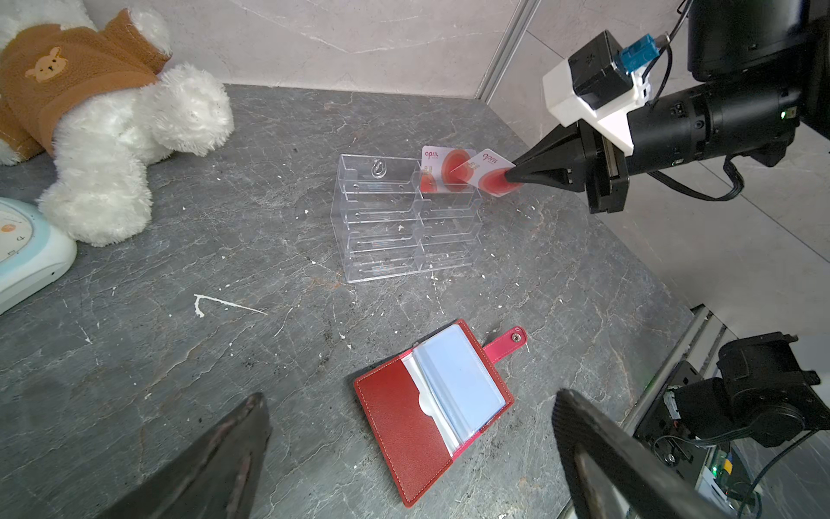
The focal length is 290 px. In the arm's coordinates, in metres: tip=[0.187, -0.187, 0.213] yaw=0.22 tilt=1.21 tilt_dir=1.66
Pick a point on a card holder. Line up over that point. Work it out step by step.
Card holder: pixel (404, 418)
Spot straight below the gripper: (335, 481)
Error right in the picture ≈ 0.057 m
Error up in the picture ≈ 0.045 m
Picture right, in the arm's axes = (cos(yaw), sin(yaw)) = (cos(0.22), sin(0.22)) = (0.976, 0.218)
Picture up, in the arm's axes = (-sin(yaw), cos(yaw)) = (-0.218, 0.976)
Move = error right × picture right + error up × picture up = 0.057 × (0.976, 0.218) + 0.045 × (-0.218, 0.976) = (0.046, 0.056) m
New position = tip + move = (0.187, -0.187) + (0.046, 0.056) = (0.233, -0.131) m
Distance to move = √(0.046² + 0.056²) = 0.072 m
Already lined up (within 0.02 m)? 0.072 ≥ 0.02, so no
